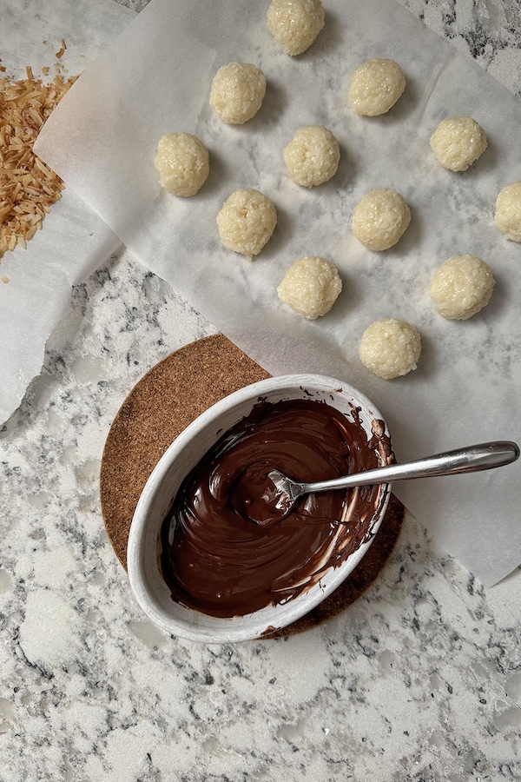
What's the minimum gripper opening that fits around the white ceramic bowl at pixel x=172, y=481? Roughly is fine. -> 4in
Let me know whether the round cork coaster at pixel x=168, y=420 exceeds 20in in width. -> no
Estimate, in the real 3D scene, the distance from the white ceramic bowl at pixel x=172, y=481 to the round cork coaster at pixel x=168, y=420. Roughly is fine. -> 2in
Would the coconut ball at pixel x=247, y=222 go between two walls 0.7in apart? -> no
